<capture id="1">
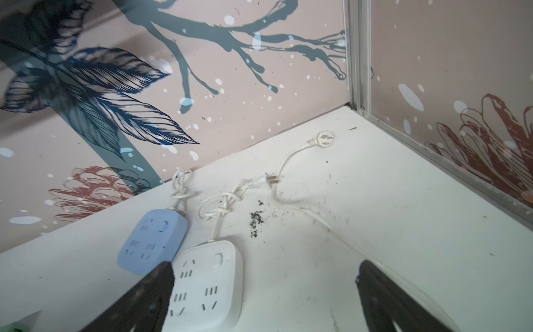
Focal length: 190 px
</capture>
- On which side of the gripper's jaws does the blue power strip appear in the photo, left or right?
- Left.
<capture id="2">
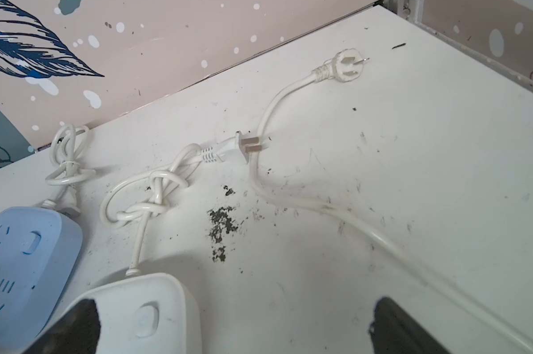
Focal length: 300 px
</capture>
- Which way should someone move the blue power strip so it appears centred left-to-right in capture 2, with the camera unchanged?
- Right.
